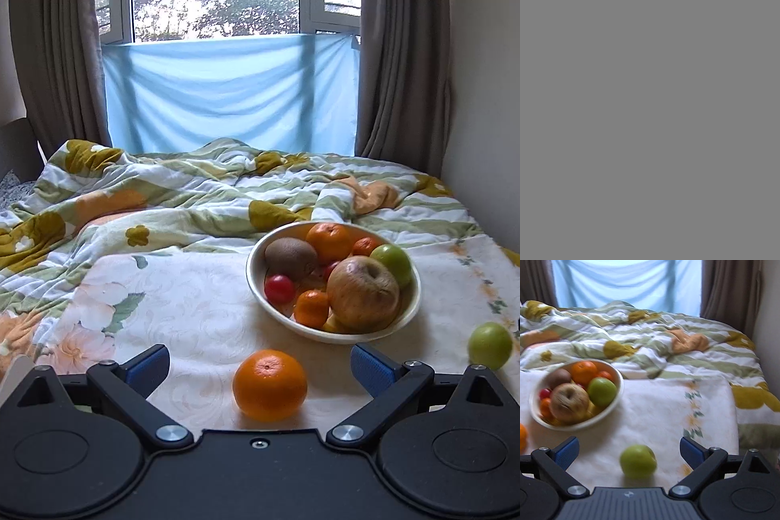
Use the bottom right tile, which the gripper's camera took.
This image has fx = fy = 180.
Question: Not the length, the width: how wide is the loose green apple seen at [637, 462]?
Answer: 1.9 inches

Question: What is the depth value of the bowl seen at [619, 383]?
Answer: 13.3 inches

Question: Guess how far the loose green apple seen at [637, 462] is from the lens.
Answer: 8.6 inches

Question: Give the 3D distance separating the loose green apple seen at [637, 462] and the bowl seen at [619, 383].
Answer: 6.5 inches

